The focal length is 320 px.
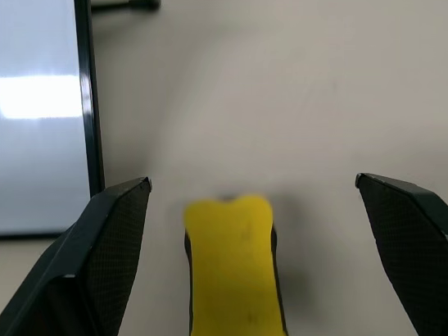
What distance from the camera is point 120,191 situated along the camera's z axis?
0.082 meters

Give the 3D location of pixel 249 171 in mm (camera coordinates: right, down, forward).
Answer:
(12, 2, 144)

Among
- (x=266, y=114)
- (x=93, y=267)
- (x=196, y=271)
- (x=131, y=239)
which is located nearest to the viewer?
(x=93, y=267)

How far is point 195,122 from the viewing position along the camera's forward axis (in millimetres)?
156

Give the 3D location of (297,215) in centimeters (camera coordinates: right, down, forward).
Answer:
(2.9, 1.8, 12.8)

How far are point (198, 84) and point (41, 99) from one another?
0.235 feet

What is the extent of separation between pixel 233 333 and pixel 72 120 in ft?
0.334

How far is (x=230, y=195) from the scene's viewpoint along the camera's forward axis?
13.8 cm

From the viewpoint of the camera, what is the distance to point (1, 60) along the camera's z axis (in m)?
0.130

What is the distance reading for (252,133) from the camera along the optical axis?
6.05 inches

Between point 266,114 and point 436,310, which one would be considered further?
point 266,114

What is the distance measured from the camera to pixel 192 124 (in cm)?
15.5

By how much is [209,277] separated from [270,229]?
27mm

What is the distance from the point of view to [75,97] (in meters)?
0.132

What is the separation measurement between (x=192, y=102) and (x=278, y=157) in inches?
1.98

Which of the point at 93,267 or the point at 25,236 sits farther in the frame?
the point at 25,236

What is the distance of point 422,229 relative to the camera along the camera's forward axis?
72mm
